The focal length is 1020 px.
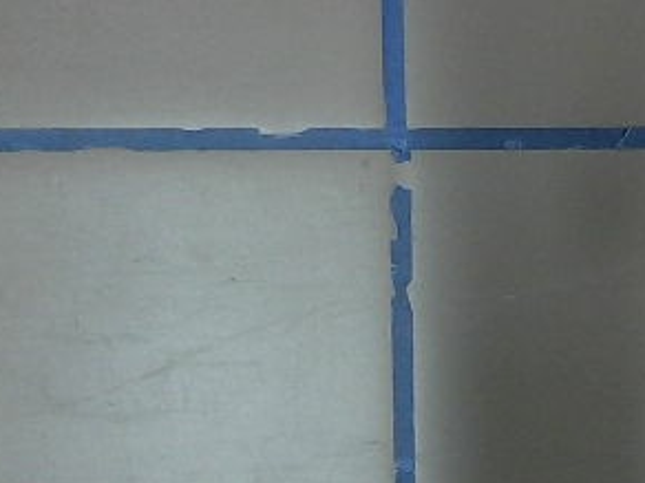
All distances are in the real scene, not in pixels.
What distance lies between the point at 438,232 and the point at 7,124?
0.661 ft

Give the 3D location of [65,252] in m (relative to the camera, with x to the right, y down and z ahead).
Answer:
(-0.118, 0.005, 0.493)

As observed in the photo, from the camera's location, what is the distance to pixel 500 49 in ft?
1.517

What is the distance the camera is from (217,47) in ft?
1.559

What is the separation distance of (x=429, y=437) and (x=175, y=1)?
0.763 ft

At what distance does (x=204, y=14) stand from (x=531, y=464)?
259 mm

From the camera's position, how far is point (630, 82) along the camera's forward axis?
45.8 centimetres

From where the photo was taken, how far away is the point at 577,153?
0.464 m

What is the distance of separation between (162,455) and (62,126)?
160 millimetres

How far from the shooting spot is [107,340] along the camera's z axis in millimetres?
496

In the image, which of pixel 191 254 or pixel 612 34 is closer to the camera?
pixel 612 34

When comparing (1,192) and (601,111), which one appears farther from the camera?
(1,192)

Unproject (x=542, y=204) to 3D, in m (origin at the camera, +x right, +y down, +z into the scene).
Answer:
(0.102, -0.018, 0.468)

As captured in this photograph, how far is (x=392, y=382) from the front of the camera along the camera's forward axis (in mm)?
484

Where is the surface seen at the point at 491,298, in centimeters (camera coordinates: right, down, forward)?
(7.9, 2.7, 47.5)

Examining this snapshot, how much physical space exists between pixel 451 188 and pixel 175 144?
128mm

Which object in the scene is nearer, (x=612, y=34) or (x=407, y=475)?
(x=612, y=34)

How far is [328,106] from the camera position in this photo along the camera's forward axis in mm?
473

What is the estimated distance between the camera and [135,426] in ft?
1.637

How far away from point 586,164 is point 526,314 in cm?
7.5

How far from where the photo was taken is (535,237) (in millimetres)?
470
